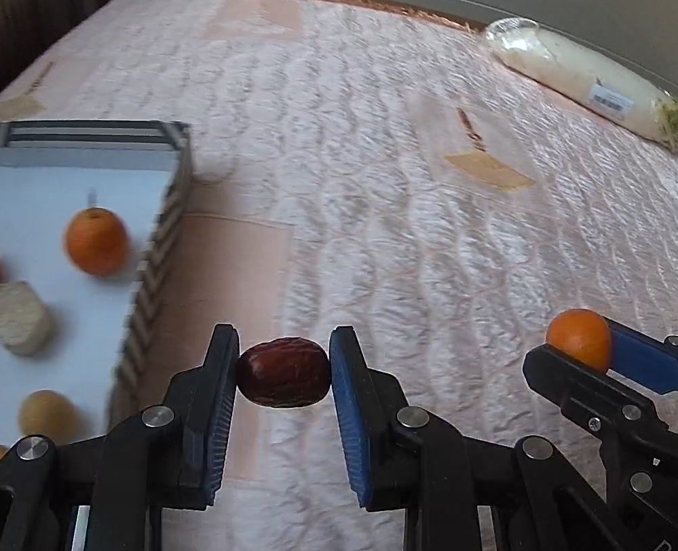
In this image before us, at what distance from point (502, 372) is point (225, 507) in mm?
142

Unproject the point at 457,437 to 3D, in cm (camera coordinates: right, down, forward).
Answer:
(2.4, 3.2, 7.7)

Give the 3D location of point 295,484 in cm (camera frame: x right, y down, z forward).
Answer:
(-1.4, 8.2, 14.8)

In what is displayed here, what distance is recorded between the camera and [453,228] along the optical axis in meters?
0.249

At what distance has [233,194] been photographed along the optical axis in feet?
0.761

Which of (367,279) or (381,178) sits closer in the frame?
(367,279)

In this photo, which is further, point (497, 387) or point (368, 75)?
point (368, 75)

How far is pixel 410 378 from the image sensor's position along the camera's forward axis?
18.6cm

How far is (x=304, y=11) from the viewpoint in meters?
0.428

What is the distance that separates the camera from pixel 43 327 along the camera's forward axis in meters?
0.149

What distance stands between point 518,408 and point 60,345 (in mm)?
218

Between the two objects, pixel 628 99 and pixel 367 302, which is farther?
pixel 628 99

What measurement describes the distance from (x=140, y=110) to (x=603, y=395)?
324mm

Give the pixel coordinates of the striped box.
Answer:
(158, 231)

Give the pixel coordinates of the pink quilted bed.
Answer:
[423,218]

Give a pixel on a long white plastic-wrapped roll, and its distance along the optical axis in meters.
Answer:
[586,83], 0.380 meters

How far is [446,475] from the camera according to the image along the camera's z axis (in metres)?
0.067

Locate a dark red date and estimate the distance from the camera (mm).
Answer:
[283,371], 111 mm

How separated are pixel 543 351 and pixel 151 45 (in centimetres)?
40.9

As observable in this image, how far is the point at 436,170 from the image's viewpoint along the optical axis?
27.8 centimetres

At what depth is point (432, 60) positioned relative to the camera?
1.314ft
